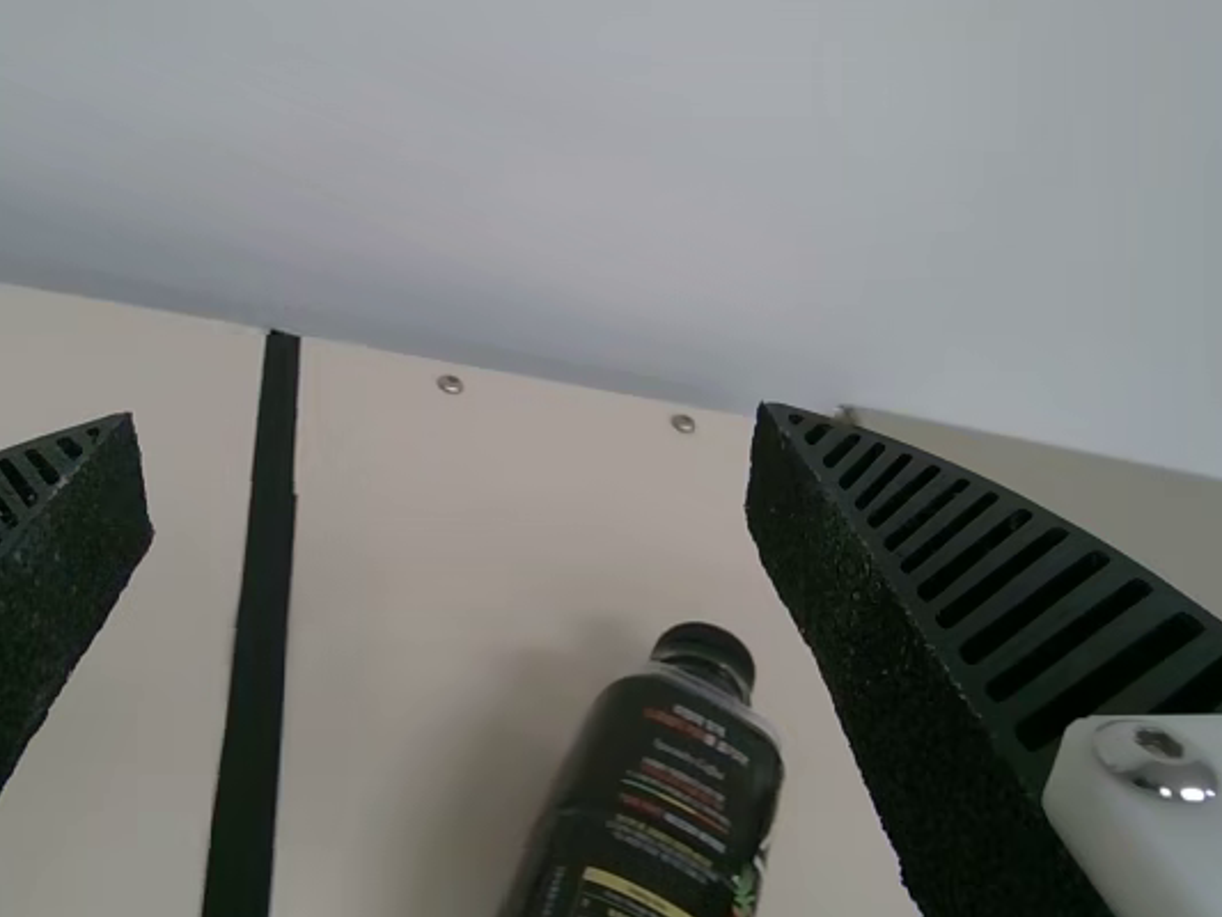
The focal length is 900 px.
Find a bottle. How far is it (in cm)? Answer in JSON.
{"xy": [633, 897], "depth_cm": 23.8}
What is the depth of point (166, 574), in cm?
34.2
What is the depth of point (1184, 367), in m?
0.629
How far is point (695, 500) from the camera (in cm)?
48.4
